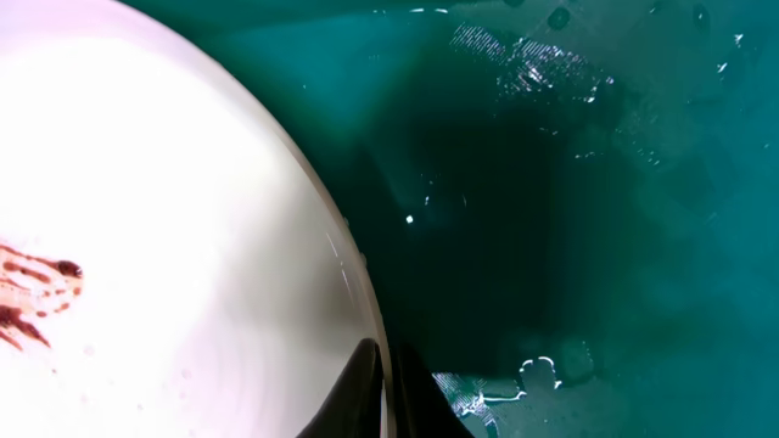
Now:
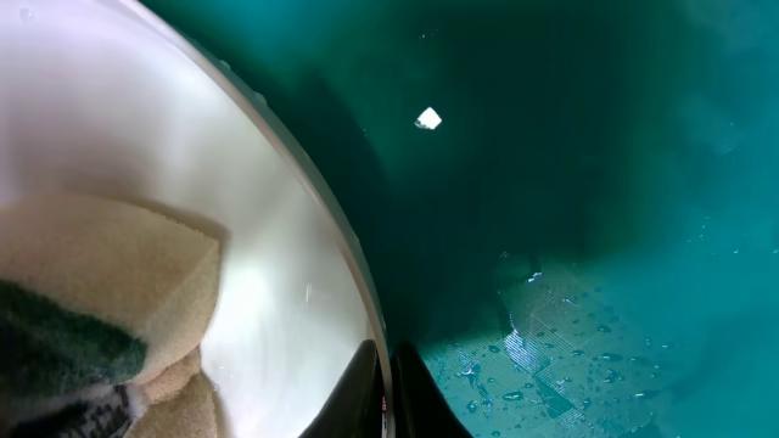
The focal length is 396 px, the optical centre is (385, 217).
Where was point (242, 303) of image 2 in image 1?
[247, 393]
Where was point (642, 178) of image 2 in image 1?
[609, 319]
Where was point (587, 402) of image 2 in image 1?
out of view
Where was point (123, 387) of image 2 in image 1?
out of view
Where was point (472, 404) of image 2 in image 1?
out of view
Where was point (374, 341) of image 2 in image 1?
on the gripper
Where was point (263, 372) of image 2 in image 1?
out of view
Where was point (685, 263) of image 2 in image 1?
[646, 393]
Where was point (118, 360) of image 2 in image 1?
out of view
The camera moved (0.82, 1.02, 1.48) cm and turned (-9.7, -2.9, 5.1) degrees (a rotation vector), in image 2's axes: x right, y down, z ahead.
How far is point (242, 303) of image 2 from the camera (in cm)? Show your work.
Match in image 1: (247, 393)
Lens distortion: small
Corrected for the turn = (247, 393) rotated by (9.7, 2.9, -5.1) degrees = (289, 325)
Shift in x = 289 - 242 = 47 px
Pixels from centre = 289 - 385 = -96 px
Depth = (focal length · move right - pixels from centre · move ahead) / shift = (396 · 0.82 - (-96) · 1.48) / 47 = (324.72 - (-142.08)) / 47 = 466.8 / 47 = 9.9 cm
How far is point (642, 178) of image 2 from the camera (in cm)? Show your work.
Match in image 1: (609, 319)
Lens distortion: small
Corrected for the turn = (609, 319) rotated by (9.7, 2.9, -5.1) degrees = (636, 231)
Shift in y = 231 - 178 = 53 px
Pixels from centre = 231 - 217 = 14 px
Depth = (focal length · move down - pixels from centre · move ahead) / shift = (396 · 1.02 - 14 · 1.48) / 53 = (403.92 - 20.72) / 53 = 383.2 / 53 = 7.2 cm
